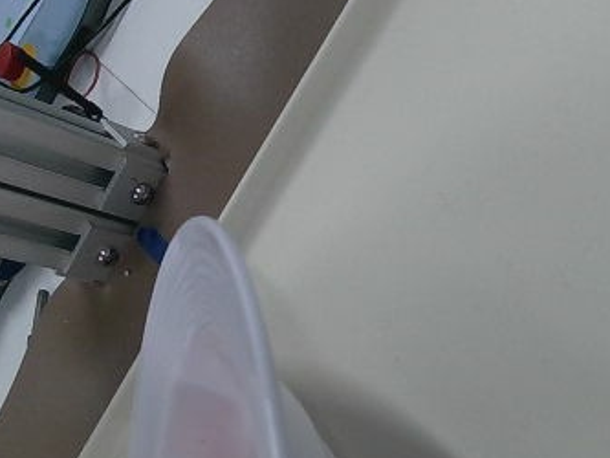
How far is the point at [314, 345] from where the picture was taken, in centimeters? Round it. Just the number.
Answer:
29
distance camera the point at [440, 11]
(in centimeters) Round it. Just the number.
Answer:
29
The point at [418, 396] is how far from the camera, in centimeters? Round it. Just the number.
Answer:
26
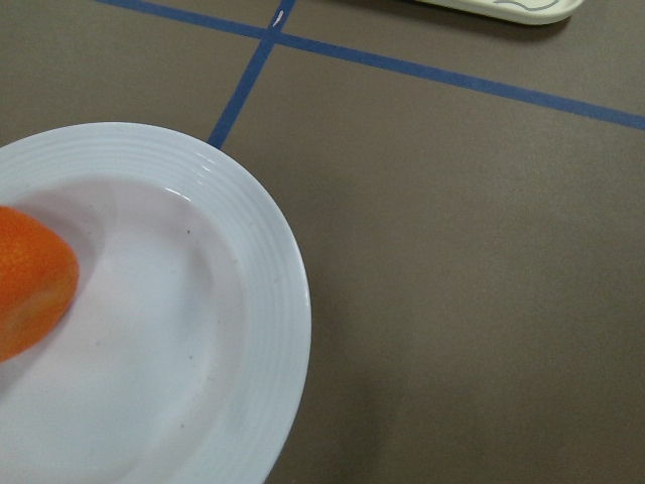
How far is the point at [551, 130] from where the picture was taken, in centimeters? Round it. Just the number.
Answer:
28
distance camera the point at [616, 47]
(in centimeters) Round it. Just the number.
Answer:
30
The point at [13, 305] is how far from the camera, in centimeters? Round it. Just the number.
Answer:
20
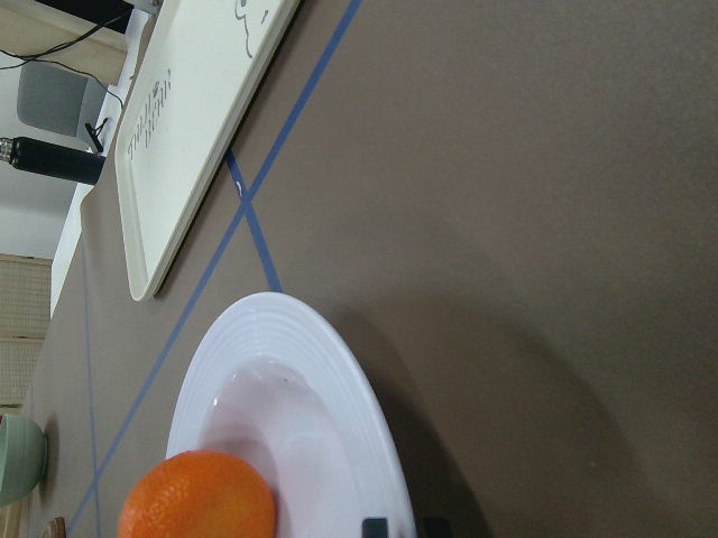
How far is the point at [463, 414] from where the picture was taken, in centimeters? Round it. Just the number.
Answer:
19
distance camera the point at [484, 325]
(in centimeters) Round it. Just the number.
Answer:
18
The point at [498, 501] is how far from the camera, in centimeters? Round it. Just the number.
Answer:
17
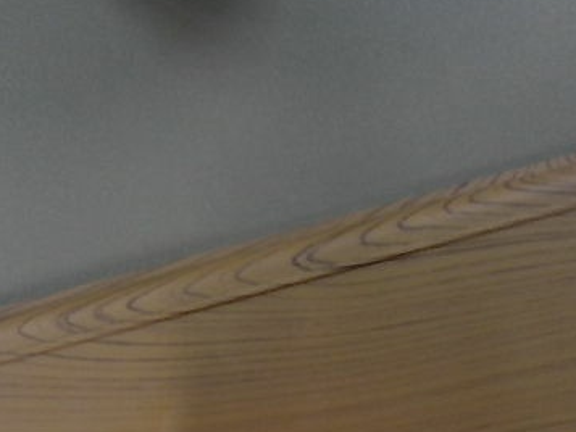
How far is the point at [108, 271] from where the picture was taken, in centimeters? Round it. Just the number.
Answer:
19
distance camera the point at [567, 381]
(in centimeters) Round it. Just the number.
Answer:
18
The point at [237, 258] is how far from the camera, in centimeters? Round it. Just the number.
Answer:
18
